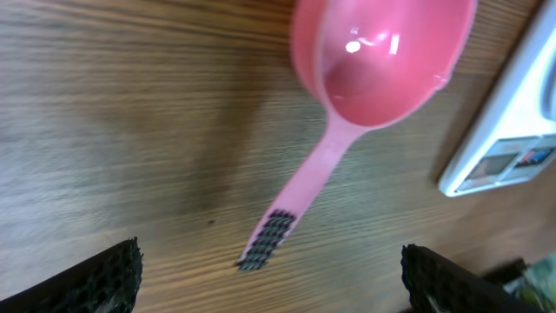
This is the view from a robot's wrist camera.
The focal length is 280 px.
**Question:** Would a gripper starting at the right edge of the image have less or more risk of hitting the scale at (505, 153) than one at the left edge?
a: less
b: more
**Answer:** b

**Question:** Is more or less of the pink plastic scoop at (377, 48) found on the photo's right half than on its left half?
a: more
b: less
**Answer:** a

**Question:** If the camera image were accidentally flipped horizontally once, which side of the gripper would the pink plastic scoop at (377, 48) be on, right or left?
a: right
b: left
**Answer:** b

